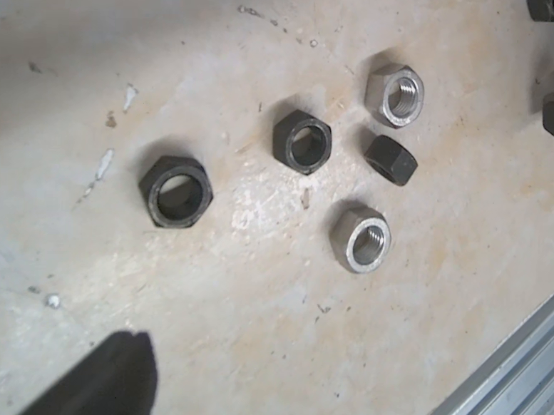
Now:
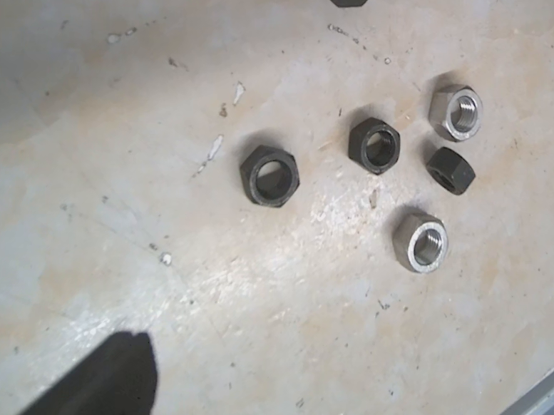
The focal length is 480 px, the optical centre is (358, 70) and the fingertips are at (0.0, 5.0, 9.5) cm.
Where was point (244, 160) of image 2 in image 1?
[143, 176]
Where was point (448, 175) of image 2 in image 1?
[387, 167]
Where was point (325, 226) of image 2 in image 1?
[250, 235]
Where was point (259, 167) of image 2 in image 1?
[161, 184]
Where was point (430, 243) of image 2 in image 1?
[371, 240]
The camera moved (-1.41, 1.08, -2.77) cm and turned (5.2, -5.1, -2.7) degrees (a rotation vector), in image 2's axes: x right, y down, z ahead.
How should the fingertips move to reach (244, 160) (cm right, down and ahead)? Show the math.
In image 1: (143, 176)
Lens distortion: small
With the camera's turn undone = (143, 176) rotated by (-5.2, 5.1, 2.7) degrees = (183, 209)
Parallax in x = 183 − 244 = -61 px
Pixels from centre = 183 − 358 = -175 px
Depth = (focal length × move right − pixels from centre × move ahead) ÷ parallax = (480 × (-1.41) − (-175) × (-2.77)) ÷ (-61) = (-676.8 − 484.75) ÷ (-61) = -1161.55 ÷ (-61) = 19.0 cm
Right of the camera ≈ -4.5 cm
Down from the camera ≈ 3.3 cm
Offset = (right, down, depth) − fingertips = (-4.5, 3.3, 19.0) − (0.0, 5.0, 9.5) = (-4.5, -1.7, 9.5) cm
Would the fingertips close on that exact spot? no
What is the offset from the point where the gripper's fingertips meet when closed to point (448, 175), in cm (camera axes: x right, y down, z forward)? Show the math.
In image 1: (387, 167)
Lens distortion: small
With the camera's turn undone = (387, 167) rotated by (-5.2, 5.1, 2.7) degrees = (426, 217)
Parallax in y = 217 − 175 = 42 px
Pixels from centre = 217 − 70 = 147 px
Depth = (focal length × move down − pixels from centre × move ahead) ÷ parallax = (480 × 1.08 − 147 × (-2.77)) ÷ 42 = (518.4 − (-407.19)) ÷ 42 = 925.59 ÷ 42 = 22.0 cm
Right of the camera ≈ 4.1 cm
Down from the camera ≈ 4.5 cm
Offset = (right, down, depth) − fingertips = (4.1, 4.5, 22.0) − (0.0, 5.0, 9.5) = (4.1, -0.5, 12.5) cm
Would the fingertips close on that exact spot? no
